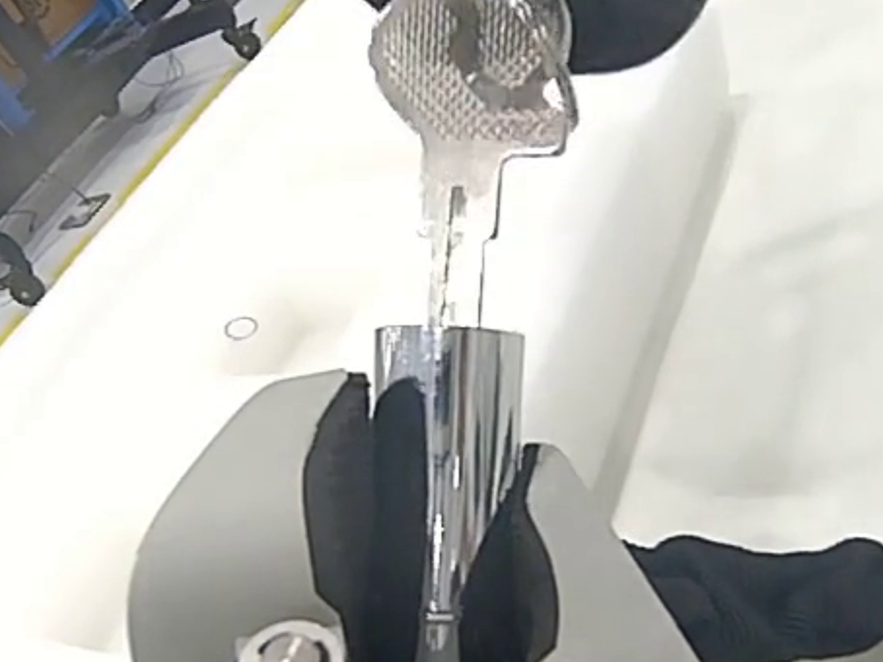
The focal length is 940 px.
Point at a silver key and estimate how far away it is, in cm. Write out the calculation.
Pixel: (473, 76)
Opposite edges: (416, 130), (575, 119)
Span in pixels = sqrt((575 - 416)**2 + (130 - 119)**2) = 159 px
Physical span ~ 1.9 cm
Depth = focal length * physical span / span in pixels = 940 * 1.9 / 159 = 11.2 cm
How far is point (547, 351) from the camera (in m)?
0.213
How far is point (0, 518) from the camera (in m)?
0.270
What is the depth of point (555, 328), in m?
0.217
